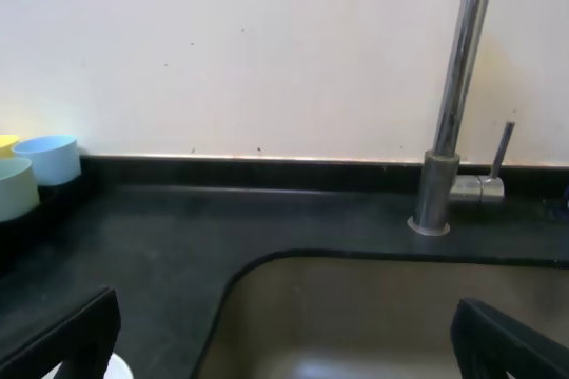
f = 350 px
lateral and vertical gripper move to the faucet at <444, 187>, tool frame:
0.165 metres to the right / 0.101 metres down
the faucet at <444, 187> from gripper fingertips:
0.329 metres
